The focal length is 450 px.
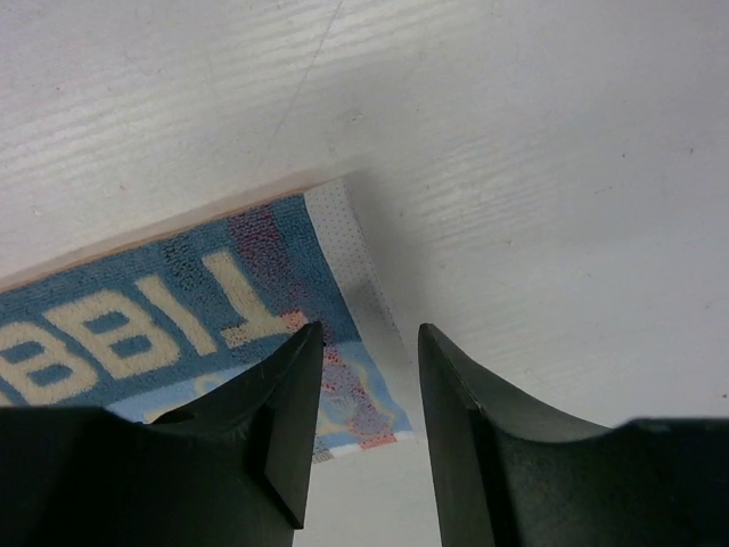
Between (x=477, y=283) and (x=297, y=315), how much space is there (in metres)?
0.075

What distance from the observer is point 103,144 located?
0.513ft

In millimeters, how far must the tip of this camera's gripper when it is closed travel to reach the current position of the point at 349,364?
51

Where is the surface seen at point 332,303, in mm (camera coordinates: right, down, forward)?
(-17, 9, 182)

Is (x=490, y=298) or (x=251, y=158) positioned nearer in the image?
(x=251, y=158)

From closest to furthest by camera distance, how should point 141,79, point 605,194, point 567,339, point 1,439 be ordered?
point 1,439, point 141,79, point 605,194, point 567,339

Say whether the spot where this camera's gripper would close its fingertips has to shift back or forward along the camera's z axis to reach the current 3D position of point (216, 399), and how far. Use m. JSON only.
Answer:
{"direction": "back", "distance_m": 0.066}

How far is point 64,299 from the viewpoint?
17.7cm

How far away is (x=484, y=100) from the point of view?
0.510 ft

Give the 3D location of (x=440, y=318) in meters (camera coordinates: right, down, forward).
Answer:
(0.028, 0.016, 0.189)

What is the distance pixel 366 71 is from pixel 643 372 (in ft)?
0.584

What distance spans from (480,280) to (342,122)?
8.2cm

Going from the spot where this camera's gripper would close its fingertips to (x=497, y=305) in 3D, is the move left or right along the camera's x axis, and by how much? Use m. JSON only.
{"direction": "right", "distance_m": 0.053}

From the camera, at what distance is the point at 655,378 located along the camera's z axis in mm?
206

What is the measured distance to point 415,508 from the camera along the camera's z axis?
0.771 feet

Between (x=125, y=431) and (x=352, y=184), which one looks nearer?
(x=125, y=431)

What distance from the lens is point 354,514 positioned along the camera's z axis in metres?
0.235

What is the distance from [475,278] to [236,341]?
0.339ft

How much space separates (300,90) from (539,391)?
164 millimetres

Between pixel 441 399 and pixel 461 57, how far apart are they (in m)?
0.114

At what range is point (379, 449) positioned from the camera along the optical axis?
217 mm

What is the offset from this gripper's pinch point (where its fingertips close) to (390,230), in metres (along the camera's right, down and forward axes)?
(0.008, -0.037, 0.024)

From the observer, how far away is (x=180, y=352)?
0.190 metres

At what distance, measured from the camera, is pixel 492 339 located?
0.638ft

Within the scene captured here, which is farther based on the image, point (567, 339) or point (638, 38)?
point (567, 339)

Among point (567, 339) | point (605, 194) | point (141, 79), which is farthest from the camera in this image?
point (567, 339)

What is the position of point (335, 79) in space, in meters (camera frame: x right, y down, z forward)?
(-0.013, -0.068, 0.151)
